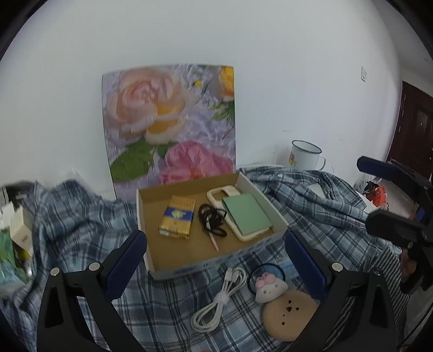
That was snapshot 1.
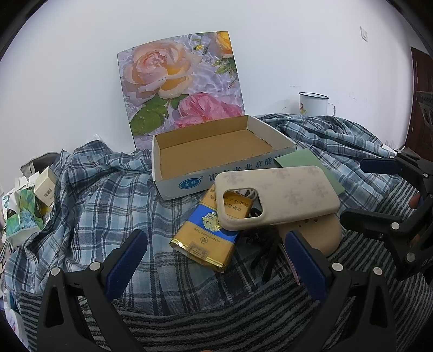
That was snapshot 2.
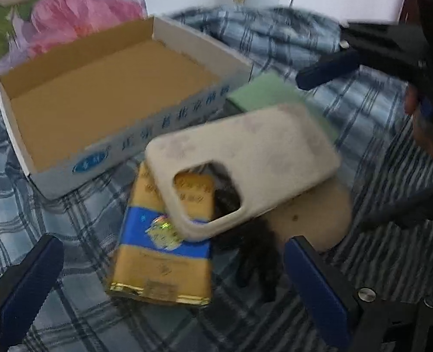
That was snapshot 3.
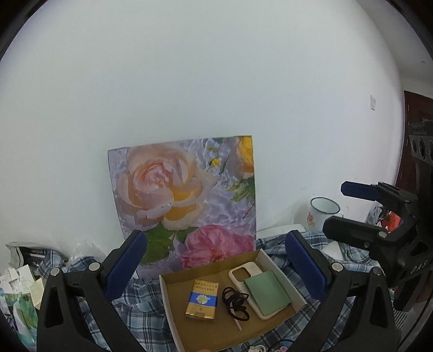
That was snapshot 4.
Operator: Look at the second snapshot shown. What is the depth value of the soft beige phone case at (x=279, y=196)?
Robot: about 0.163 metres
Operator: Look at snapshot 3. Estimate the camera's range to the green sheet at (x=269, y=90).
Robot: about 0.240 metres
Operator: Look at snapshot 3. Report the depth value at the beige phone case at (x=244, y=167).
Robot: about 0.178 metres
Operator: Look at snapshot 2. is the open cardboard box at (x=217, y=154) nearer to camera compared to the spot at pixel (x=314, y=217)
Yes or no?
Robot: no
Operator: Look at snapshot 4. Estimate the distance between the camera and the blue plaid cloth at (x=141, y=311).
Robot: about 0.227 metres
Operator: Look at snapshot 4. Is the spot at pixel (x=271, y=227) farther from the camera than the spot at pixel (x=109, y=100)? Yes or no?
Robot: yes
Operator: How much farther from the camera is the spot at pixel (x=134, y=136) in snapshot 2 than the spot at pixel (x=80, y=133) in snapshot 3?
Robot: 0.131 metres
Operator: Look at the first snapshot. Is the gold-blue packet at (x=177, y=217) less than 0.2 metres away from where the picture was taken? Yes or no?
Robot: no
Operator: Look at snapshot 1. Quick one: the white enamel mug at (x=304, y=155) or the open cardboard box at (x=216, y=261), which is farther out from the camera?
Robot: the white enamel mug
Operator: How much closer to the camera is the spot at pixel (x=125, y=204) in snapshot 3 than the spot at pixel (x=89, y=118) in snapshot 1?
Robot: 0.084 metres
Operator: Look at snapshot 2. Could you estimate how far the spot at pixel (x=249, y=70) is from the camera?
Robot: about 0.415 metres
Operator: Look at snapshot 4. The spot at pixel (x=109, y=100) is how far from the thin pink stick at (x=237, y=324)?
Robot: about 0.477 metres
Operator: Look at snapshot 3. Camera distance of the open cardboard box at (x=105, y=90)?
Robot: about 0.271 metres
